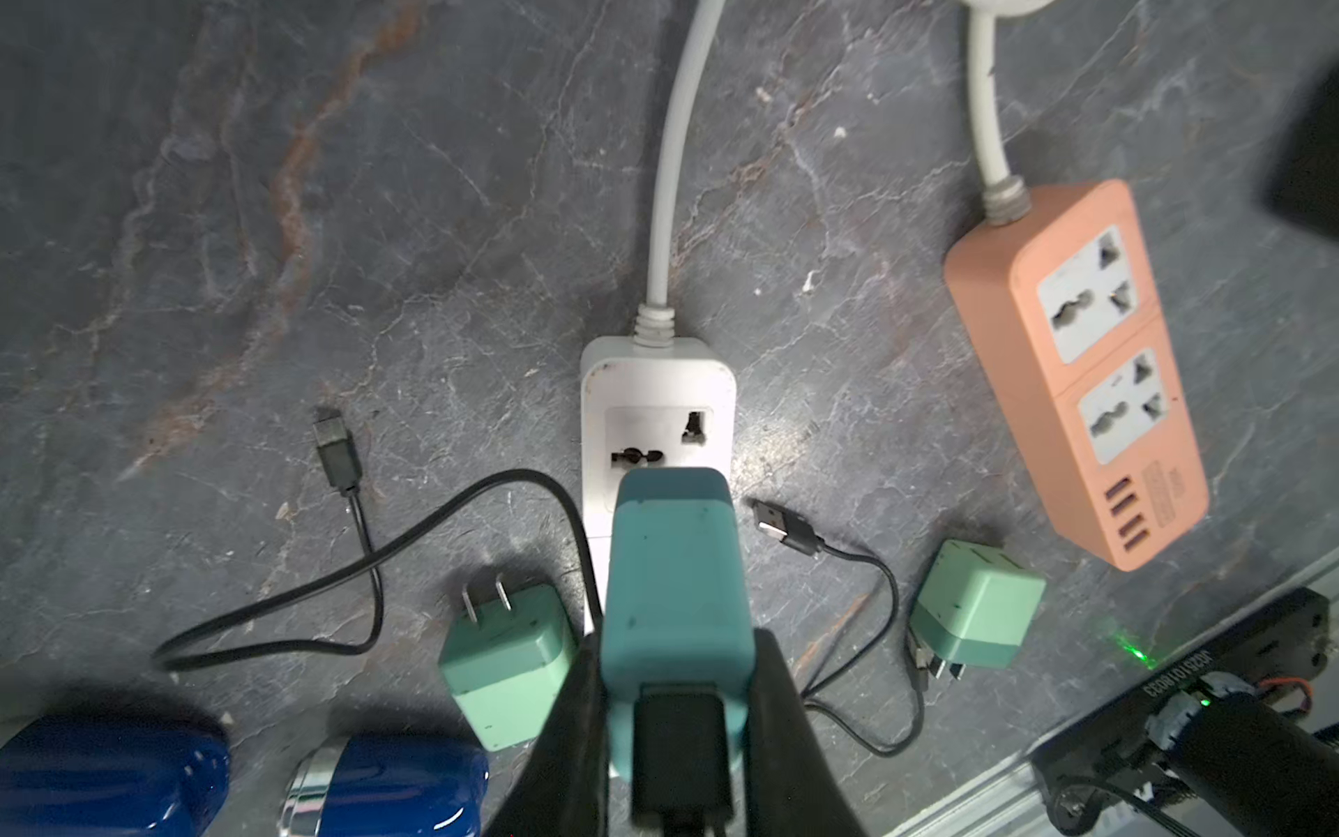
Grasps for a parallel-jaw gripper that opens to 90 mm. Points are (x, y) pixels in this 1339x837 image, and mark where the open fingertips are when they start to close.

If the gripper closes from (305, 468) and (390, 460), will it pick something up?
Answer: Yes

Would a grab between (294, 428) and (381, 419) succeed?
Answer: No

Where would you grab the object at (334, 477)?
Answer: [[304, 485], [395, 446]]

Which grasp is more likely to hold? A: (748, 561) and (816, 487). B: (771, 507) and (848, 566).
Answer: A

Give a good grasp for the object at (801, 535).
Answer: [[801, 566], [835, 506]]

